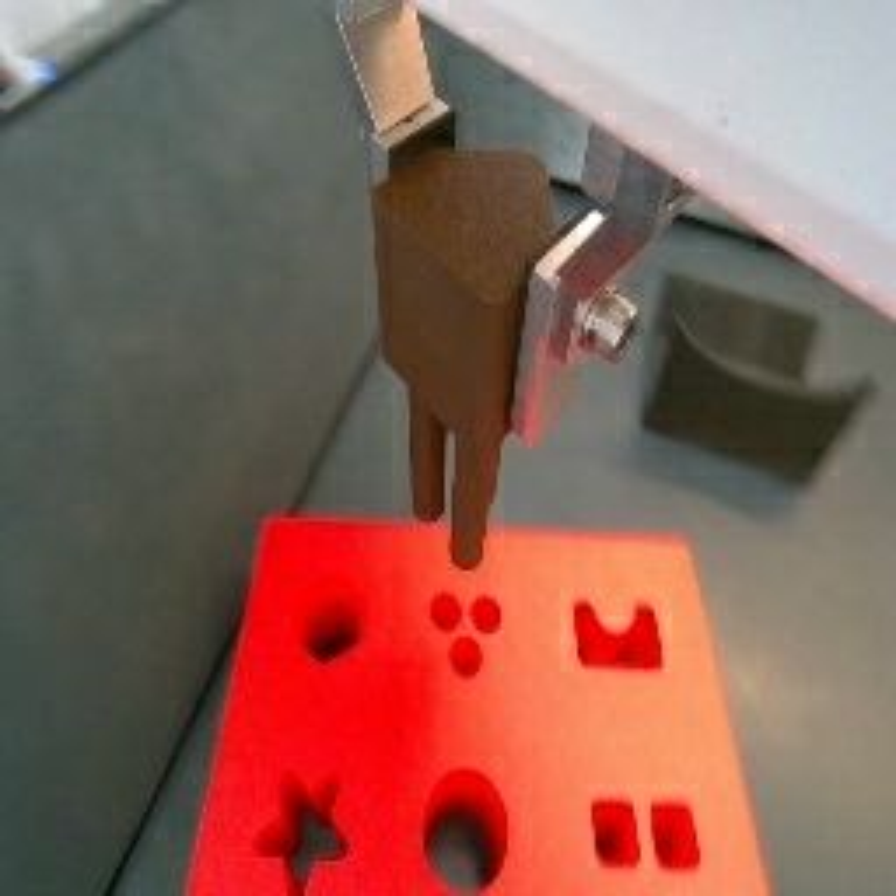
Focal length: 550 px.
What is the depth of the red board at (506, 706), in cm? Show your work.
Actual size ~ 22.7 cm
Endpoints: (229, 706), (722, 706)
Apparent size = 722 - 229 = 493 px
Depth = focal length * actual size / apparent size = 550 * 22.7 / 493 = 25.3 cm
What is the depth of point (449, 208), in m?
0.119
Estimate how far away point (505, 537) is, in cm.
29.5
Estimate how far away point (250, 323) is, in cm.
34.9
